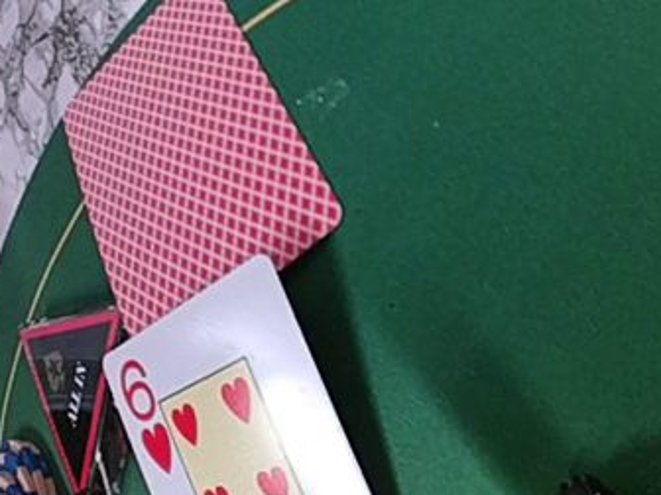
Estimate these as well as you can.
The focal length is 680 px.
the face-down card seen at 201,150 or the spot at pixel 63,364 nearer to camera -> the face-down card seen at 201,150
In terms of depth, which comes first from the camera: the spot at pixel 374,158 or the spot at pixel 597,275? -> the spot at pixel 597,275
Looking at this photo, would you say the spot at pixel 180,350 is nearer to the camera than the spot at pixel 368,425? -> no
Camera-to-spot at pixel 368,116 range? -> approximately 130 millimetres
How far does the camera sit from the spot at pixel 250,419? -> approximately 134 millimetres
